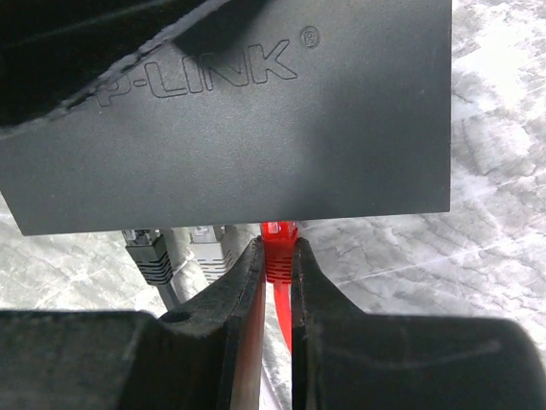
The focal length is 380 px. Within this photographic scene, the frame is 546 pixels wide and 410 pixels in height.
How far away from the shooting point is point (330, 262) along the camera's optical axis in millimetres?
156

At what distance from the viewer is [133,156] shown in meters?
0.124

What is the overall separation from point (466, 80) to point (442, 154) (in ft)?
0.102

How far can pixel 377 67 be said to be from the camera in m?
0.098

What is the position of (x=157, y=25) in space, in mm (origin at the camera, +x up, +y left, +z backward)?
(35, 22, -74)

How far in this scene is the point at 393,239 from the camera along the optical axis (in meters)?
0.146

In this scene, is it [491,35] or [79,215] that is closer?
[491,35]

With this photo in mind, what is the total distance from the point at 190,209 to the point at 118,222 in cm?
2.9

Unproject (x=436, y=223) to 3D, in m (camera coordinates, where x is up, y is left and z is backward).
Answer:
(-0.007, -0.061, -0.139)

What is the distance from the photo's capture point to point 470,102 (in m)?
0.119

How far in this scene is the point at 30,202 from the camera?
0.142 meters

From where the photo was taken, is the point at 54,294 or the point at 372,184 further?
the point at 54,294

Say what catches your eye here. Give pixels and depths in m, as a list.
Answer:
- grey plug (201, 243): 0.147 m
- black plug (144, 249): 0.155 m
- red plug (279, 235): 0.137 m

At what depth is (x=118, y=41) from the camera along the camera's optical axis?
0.071 meters

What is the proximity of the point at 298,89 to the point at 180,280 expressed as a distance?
11.2 centimetres

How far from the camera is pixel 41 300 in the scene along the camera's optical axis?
0.207 metres

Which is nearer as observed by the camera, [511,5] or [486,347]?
[486,347]

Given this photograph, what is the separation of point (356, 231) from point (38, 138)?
117mm
